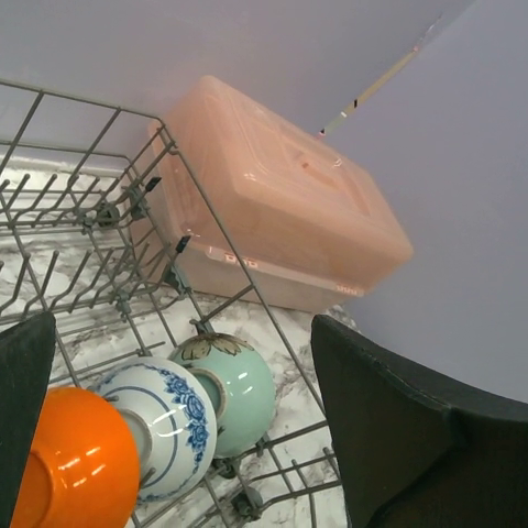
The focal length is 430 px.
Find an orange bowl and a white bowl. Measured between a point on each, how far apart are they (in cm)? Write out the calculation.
Orange bowl: pixel (81, 472), depth ~ 26.2 cm
White bowl: pixel (162, 402), depth ~ 32.6 cm
Difference in the image plane ~ 4.9 cm
Depth difference = 32.6 - 26.2 = 6.4 cm
Distance = sqrt(difference in the image plane**2 + depth difference**2) = sqrt(4.9**2 + 6.4**2) = 8.1 cm
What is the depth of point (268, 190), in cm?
47.2
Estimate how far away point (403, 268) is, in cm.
85.1
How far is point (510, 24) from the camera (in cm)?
70.4
